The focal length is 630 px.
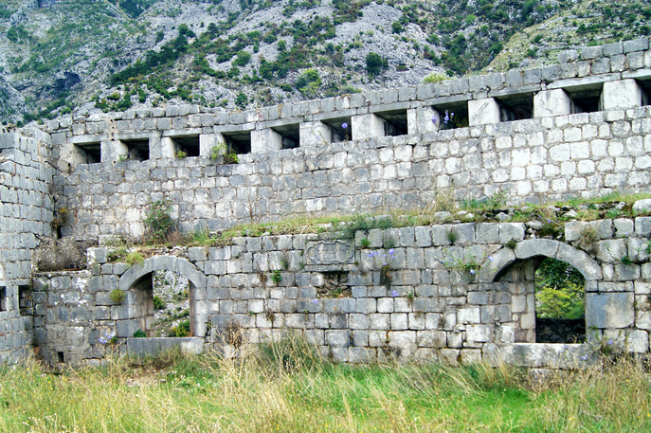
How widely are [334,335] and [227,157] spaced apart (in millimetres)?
5241

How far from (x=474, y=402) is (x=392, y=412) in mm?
2642

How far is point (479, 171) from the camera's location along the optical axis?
12.6m

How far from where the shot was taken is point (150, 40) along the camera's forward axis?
43924 mm

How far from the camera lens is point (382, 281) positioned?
10.8 metres

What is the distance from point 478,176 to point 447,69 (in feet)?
81.5

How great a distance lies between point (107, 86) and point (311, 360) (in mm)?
31177

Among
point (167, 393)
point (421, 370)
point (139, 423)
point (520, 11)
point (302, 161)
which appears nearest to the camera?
point (139, 423)

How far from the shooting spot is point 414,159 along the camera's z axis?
13.1 m

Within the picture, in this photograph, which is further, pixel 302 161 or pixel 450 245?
pixel 302 161

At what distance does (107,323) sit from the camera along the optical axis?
12.4 meters

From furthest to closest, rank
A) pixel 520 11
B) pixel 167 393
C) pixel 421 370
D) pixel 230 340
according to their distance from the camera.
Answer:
pixel 520 11
pixel 230 340
pixel 421 370
pixel 167 393

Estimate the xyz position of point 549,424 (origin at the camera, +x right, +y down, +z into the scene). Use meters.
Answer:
(2.39, 2.23, 6.72)

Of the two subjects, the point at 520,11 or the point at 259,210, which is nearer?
the point at 259,210

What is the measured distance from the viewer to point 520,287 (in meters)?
10.1

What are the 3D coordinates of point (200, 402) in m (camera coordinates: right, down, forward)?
(-1.48, 2.20, 7.35)

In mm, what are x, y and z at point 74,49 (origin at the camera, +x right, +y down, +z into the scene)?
(-19655, -13005, 49892)

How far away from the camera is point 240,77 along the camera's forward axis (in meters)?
36.6

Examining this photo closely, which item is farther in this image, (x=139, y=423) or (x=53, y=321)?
(x=53, y=321)

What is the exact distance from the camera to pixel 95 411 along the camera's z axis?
695cm

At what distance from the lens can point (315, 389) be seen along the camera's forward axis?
8174 mm

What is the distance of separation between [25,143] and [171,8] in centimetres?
4626

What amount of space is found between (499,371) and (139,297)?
7214mm
